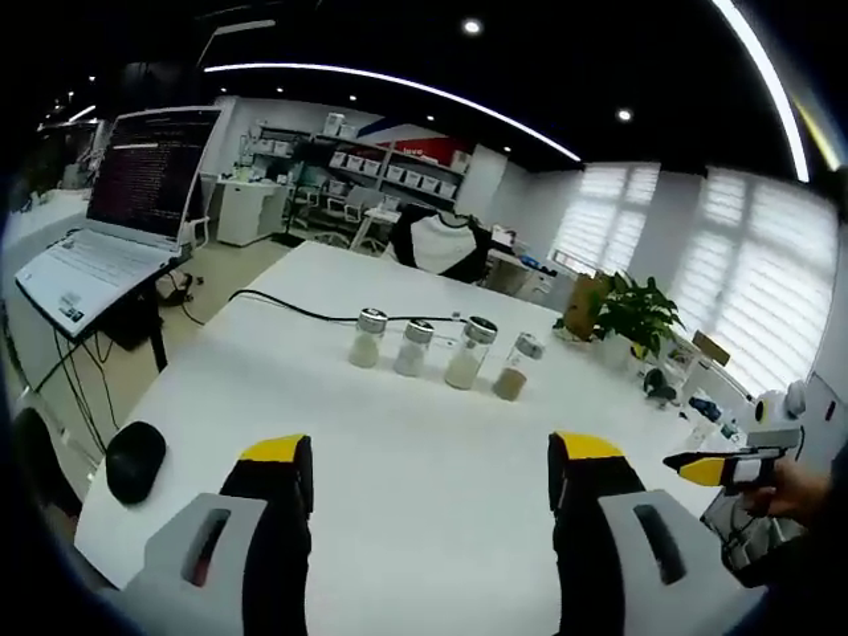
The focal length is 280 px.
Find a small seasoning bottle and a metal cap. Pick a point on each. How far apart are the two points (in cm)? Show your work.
Small seasoning bottle: pixel (372, 321), depth ≈ 41.4 cm
Metal cap: pixel (478, 330), depth ≈ 44.0 cm
Difference in the image plane ≈ 16.4 cm
Depth difference = 44.0 - 41.4 = 2.6 cm
Straight-line distance = √(difference in the image plane² + depth difference²) = √(16.4² + 2.6²) = 16.6 cm
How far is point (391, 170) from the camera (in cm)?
442.5
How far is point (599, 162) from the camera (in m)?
3.152
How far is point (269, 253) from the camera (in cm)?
288.5
